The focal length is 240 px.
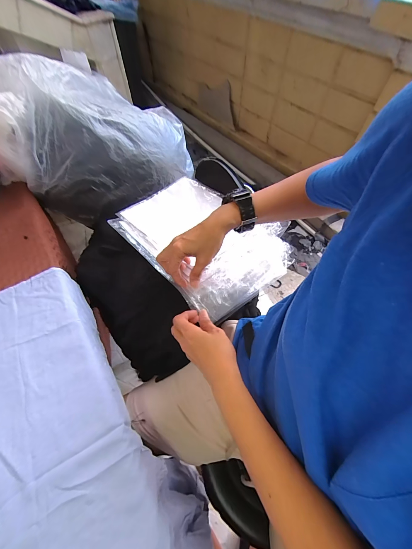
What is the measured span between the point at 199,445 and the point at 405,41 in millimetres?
1353

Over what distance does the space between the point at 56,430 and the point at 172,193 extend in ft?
1.725

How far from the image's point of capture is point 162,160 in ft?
2.190

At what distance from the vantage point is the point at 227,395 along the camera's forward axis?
30.6 cm

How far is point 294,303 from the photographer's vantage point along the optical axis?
0.837ft

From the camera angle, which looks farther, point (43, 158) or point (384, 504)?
point (43, 158)

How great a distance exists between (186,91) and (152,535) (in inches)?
103.08

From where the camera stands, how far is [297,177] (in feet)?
1.223

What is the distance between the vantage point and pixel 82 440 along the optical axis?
34.8 centimetres

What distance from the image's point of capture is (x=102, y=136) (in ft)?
1.838

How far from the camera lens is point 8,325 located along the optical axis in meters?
0.441

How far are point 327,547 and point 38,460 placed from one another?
36.8 cm

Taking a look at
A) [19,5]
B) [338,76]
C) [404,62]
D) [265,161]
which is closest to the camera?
[19,5]

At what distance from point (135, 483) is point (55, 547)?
10.8cm

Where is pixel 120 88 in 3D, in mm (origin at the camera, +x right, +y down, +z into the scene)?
(-341, -743, 944)

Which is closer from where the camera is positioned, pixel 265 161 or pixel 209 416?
pixel 209 416

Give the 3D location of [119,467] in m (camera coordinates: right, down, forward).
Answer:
(-0.120, 0.270, 0.330)

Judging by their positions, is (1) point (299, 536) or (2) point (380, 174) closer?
(2) point (380, 174)

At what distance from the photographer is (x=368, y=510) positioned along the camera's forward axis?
0.618 feet

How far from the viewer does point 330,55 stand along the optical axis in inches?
42.74

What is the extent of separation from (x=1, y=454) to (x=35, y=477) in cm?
6.3

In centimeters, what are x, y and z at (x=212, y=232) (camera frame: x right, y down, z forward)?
(1.1, -6.6, 37.5)

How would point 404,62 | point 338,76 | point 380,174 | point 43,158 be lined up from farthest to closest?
point 338,76
point 404,62
point 43,158
point 380,174
